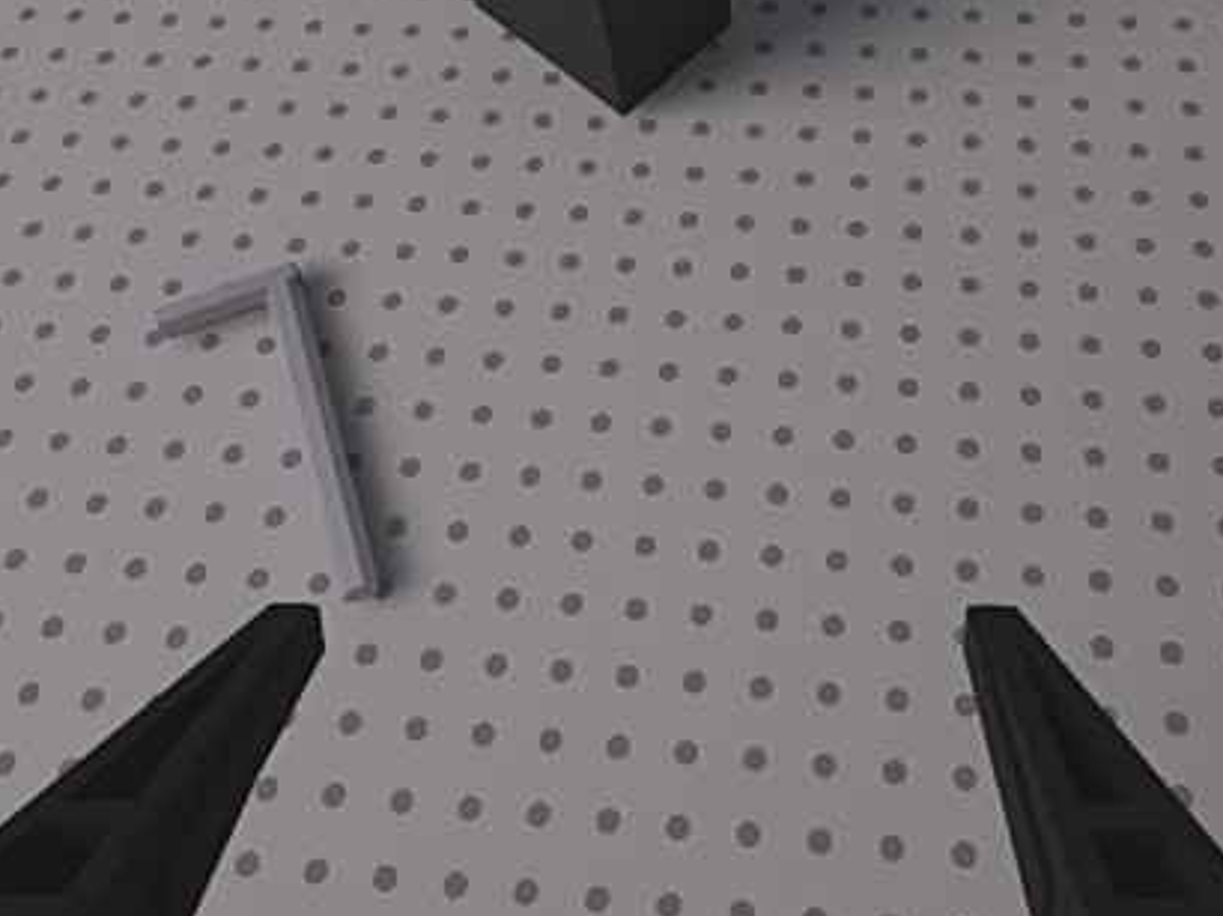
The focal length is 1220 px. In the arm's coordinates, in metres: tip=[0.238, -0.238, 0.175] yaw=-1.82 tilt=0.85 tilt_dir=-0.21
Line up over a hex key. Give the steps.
Hex key: at (305, 404)
Where the gripper would land, going straight down: (726, 788)
Offset right in the picture: about -0.088 m
Offset up in the picture: about 0.073 m
Picture right, in the arm's axes = (cos(yaw), sin(yaw)) = (cos(-1.82), sin(-1.82)) = (-0.247, -0.969)
Picture up, in the arm's axes = (-sin(yaw), cos(yaw)) = (0.969, -0.247)
Move = offset right * picture right + offset up * picture up = -0.088 * (-0.247, -0.969) + 0.073 * (0.969, -0.247) = (0.092, 0.067) m
Goal = tip + move = (0.238, -0.238) + (0.092, 0.067) = (0.330, -0.171) m
Distance to move = sqrt(0.092^2 + 0.067^2) = 0.114 m
Lined up before the move (within 0.02 m)? 0.114 >= 0.02, so no
